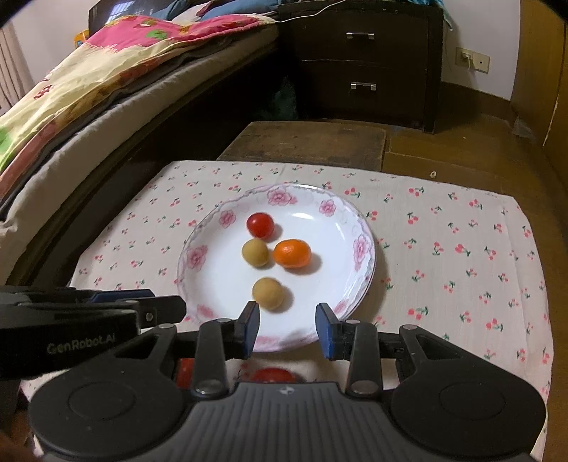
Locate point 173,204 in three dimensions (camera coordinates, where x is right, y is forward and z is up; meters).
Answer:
(-0.167, 0.366, 0.063)

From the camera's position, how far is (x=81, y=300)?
0.140 metres

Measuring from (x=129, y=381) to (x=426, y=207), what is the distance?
0.319 m

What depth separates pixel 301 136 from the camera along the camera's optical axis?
0.444 metres

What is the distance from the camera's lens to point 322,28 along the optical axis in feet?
2.194

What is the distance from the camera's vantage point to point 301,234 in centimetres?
28.2

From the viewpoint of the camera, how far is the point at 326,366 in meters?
0.200

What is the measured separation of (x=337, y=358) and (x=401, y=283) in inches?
6.37

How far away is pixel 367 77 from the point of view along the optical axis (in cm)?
76.9

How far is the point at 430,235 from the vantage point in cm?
25.8

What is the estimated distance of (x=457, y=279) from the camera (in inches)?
8.66

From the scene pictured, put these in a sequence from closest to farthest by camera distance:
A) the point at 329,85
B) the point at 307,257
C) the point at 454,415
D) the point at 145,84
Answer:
the point at 454,415
the point at 307,257
the point at 145,84
the point at 329,85

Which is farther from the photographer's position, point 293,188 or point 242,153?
point 242,153

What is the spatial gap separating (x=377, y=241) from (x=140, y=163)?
405 mm

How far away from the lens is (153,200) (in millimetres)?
381

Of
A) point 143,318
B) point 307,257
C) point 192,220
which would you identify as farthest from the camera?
point 192,220

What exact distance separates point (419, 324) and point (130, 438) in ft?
0.745

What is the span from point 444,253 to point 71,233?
19.32 inches

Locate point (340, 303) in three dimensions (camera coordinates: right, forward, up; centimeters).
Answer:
(4.5, 21.2, -4.6)

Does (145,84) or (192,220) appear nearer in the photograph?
(192,220)

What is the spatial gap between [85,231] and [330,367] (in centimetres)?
38.9

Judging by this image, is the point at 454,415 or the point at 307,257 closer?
the point at 454,415

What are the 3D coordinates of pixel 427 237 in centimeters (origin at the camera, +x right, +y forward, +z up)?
(15.2, 25.7, 1.1)
